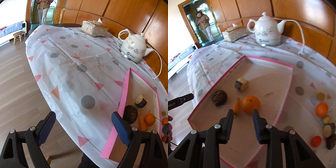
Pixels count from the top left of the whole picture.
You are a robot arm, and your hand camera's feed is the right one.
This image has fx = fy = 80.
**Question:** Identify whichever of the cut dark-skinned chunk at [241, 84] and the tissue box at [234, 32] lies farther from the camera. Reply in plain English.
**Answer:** The tissue box lies farther out.

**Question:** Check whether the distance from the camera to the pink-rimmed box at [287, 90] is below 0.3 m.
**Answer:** Yes

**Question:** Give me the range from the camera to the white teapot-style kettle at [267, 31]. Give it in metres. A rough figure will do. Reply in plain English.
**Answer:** It's about 0.32 m away.

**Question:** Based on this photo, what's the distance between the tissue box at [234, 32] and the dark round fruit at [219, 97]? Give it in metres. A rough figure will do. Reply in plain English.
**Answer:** About 0.51 m.

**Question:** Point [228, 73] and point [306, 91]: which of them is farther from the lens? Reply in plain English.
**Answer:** Farther: point [228, 73]

